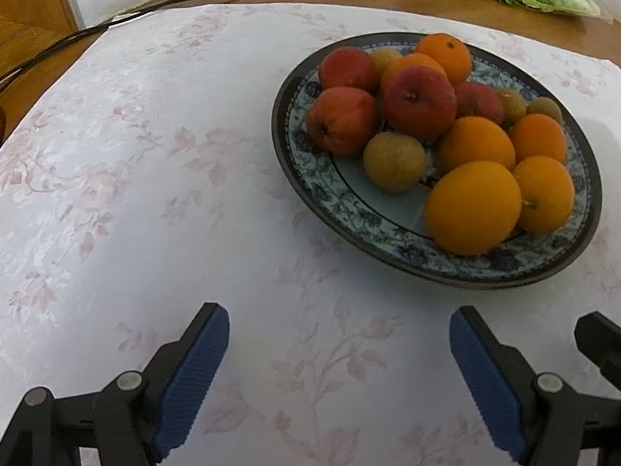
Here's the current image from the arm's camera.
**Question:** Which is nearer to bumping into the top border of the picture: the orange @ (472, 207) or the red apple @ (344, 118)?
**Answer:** the red apple

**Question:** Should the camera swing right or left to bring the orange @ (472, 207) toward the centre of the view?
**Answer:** right

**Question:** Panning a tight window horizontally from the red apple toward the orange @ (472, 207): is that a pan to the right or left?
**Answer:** right

